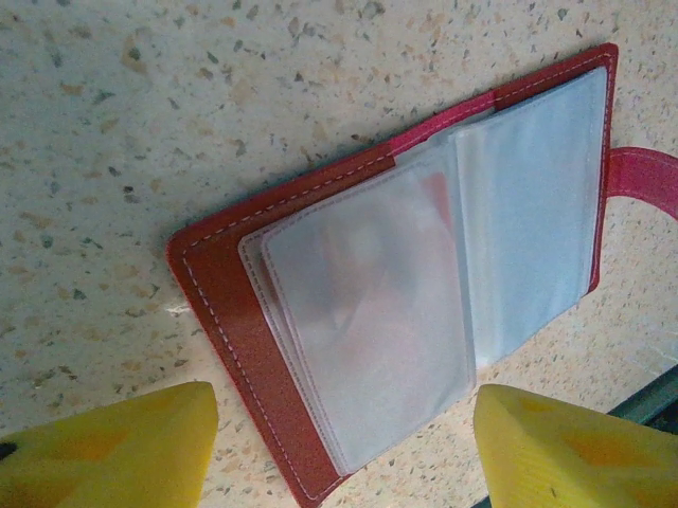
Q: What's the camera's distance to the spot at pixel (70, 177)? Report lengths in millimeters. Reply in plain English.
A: Relative to the camera, the spot at pixel (70, 177) sits at a depth of 75mm.
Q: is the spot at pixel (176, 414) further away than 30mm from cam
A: Yes.
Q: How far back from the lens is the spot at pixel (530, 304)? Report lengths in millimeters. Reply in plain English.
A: The camera sees the spot at pixel (530, 304) at a depth of 157mm.
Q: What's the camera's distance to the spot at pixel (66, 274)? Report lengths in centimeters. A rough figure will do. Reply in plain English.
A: The range from the camera to the spot at pixel (66, 274) is 8cm.
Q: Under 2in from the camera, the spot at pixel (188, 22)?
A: No.
